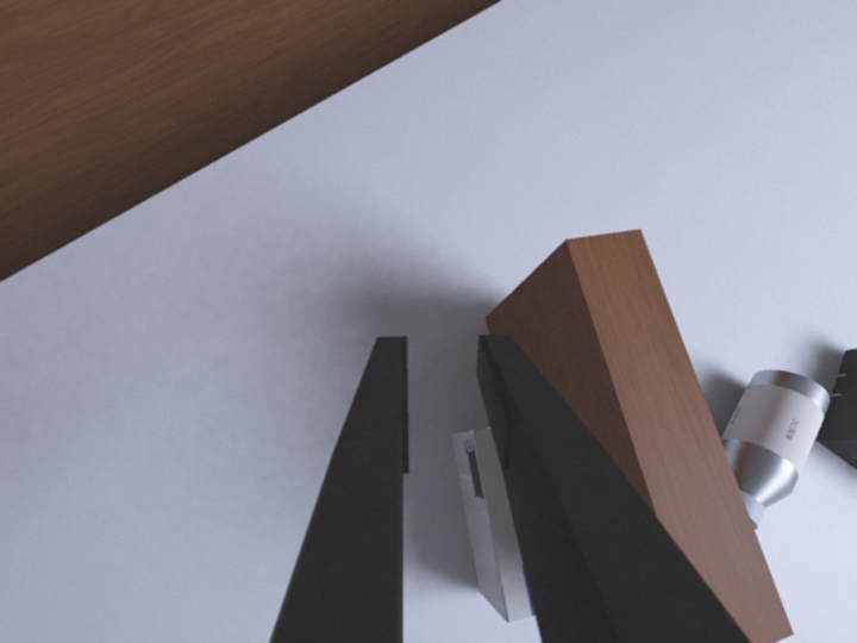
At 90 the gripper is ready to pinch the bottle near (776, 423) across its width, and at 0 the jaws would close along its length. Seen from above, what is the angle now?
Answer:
49°.
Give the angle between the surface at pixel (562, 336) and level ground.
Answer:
90°.
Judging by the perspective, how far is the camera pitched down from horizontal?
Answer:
71°.
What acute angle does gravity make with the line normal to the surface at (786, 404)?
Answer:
35°.
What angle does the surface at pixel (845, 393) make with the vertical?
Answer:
0°.
